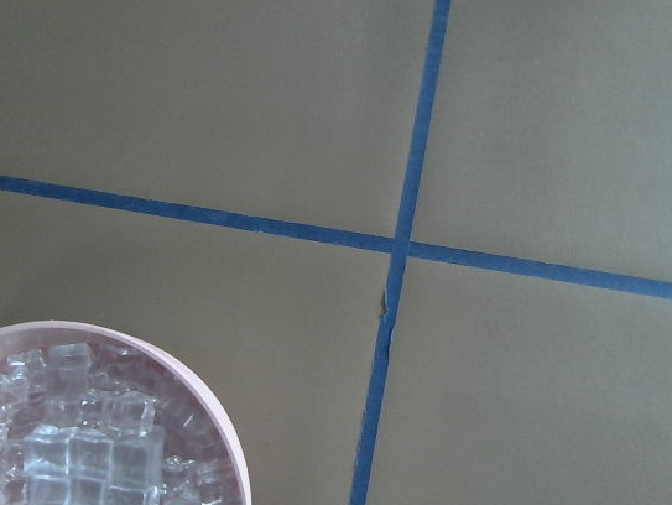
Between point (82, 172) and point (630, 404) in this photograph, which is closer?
point (630, 404)

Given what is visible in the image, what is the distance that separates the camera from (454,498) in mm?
364

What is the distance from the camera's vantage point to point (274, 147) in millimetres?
380

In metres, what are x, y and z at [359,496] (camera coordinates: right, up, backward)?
(0.015, -0.155, -0.366)

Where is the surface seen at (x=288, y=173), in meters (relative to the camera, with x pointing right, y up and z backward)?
(-0.031, 0.052, -0.379)

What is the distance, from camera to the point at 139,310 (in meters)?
0.379

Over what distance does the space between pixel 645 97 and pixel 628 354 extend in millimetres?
164

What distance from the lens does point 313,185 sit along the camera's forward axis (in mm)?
378

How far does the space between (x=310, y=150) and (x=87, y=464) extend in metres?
0.231

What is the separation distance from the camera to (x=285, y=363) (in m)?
0.373

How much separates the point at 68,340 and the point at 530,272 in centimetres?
28.1

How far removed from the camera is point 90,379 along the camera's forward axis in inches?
12.89

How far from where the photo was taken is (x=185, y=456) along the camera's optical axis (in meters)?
0.322

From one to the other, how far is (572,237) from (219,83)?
25.2 cm

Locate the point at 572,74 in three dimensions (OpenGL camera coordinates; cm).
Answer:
(15.3, 11.5, -37.3)

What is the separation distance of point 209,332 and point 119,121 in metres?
0.157

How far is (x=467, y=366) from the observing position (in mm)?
367

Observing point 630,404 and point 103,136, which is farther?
point 103,136

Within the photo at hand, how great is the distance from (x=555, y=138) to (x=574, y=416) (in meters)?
0.177

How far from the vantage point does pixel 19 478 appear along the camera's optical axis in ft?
1.063
